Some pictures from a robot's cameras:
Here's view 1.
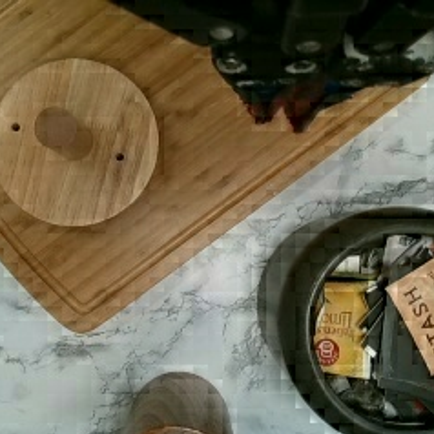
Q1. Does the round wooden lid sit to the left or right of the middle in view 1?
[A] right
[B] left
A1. [B] left

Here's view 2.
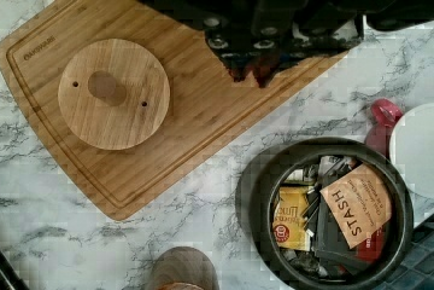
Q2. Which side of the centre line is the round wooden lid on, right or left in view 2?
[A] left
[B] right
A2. [A] left

